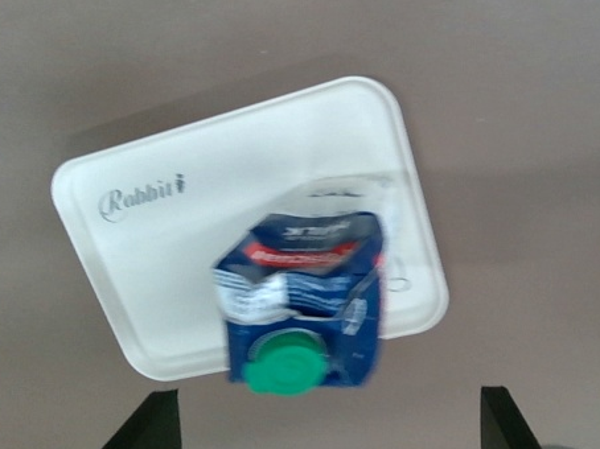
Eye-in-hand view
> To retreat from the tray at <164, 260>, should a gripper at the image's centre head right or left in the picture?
right
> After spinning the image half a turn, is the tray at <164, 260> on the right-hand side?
yes
